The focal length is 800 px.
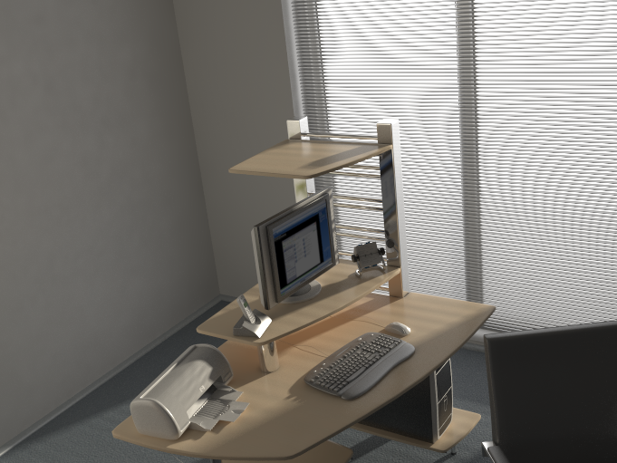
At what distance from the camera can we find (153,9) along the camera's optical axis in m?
4.80

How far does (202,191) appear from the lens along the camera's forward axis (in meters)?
5.38

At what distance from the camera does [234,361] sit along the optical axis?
3375 mm

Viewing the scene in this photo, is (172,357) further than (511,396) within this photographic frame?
Yes

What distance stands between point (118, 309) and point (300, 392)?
2.05m

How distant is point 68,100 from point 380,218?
191 cm

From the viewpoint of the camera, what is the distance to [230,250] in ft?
17.9

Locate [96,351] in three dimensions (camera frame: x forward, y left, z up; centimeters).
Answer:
(470, 126, -71)

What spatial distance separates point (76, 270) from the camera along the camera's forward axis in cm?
450

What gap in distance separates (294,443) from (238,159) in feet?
8.65

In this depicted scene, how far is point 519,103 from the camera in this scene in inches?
162

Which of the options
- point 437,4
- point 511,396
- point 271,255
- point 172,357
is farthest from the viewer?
point 172,357

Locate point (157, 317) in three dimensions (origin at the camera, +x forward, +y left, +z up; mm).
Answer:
(5125, 975, -554)

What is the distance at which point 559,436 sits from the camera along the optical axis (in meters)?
2.74

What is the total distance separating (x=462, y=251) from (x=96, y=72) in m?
2.30

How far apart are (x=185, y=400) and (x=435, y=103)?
233cm

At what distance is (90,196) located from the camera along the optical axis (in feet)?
14.9

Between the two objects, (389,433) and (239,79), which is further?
(239,79)

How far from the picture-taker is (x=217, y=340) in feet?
16.7

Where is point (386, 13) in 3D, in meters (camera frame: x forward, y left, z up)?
(4.29, -0.41, 1.15)

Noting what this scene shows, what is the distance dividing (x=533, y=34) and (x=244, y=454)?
2452 millimetres

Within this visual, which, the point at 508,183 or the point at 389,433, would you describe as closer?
the point at 389,433

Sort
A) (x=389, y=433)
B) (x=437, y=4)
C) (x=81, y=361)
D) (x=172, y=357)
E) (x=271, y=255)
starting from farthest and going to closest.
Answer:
(x=172, y=357), (x=81, y=361), (x=437, y=4), (x=389, y=433), (x=271, y=255)
